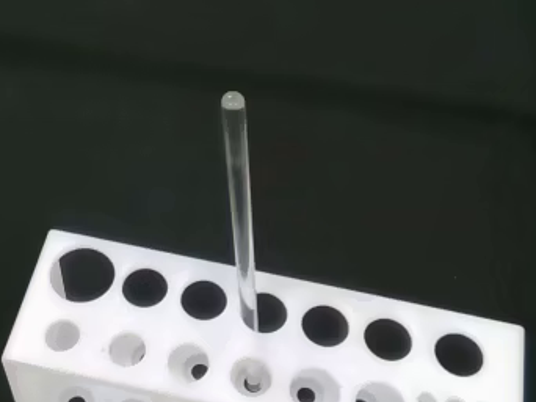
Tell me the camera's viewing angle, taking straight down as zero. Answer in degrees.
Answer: 34 degrees
